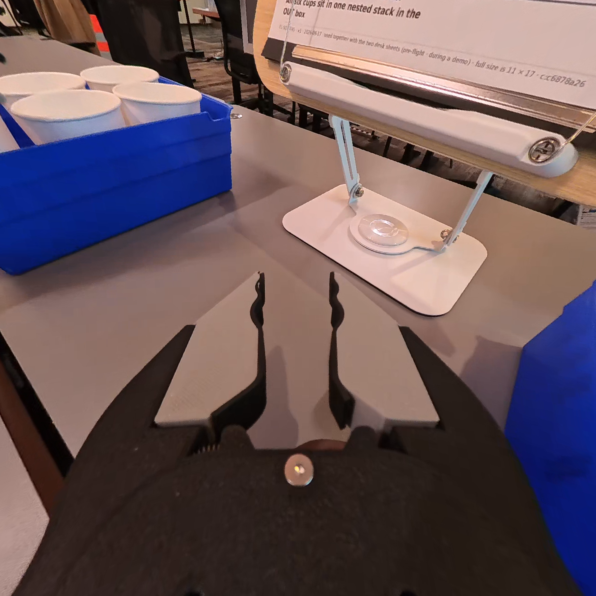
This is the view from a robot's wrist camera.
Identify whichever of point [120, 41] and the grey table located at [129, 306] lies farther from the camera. point [120, 41]
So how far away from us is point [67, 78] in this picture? 286 mm
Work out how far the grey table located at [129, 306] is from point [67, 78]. 285 mm
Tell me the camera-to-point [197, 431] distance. 60 mm
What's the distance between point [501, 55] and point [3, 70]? 1197 mm
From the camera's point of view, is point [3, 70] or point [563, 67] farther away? point [3, 70]
